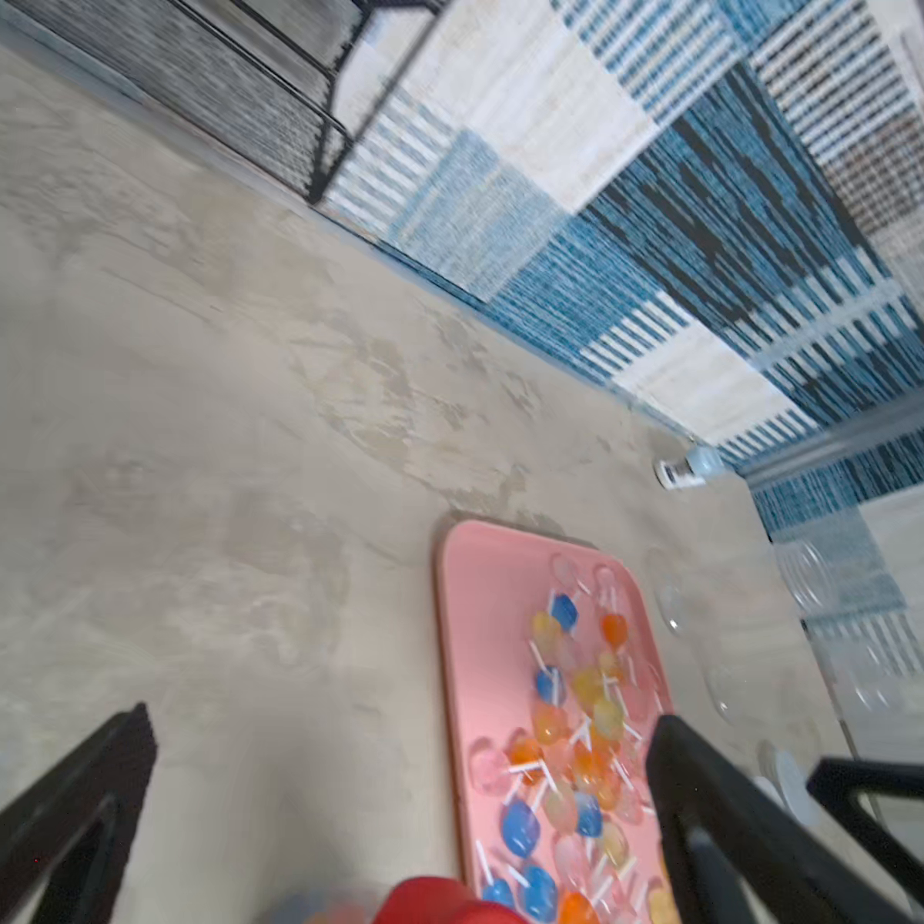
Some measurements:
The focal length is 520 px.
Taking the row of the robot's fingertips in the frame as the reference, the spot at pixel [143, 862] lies below it.
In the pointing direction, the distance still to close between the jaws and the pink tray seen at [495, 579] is 21cm.
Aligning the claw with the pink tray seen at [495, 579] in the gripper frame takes 6cm right and 14cm down.
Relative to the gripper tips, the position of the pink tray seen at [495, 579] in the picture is higher.
